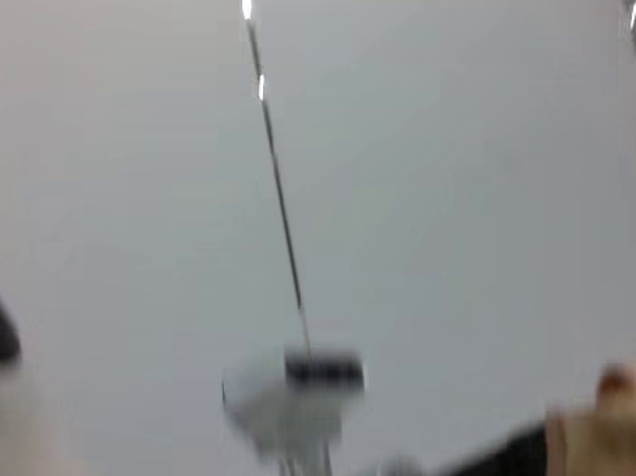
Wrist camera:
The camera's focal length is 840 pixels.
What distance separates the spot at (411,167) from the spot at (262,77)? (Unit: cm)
Approx. 17.5cm.
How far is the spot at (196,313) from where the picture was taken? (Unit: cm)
Approx. 82.0cm.
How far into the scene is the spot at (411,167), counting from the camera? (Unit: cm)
Approx. 84.9cm.
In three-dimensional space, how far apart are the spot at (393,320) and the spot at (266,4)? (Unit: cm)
Approx. 34.1cm.
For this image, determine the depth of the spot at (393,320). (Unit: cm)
Approx. 83.5cm.
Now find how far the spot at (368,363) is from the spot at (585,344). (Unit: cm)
Approx. 22.4cm.
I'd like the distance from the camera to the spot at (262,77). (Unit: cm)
Approx. 84.4cm.
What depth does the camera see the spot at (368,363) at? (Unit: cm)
Approx. 83.0cm.
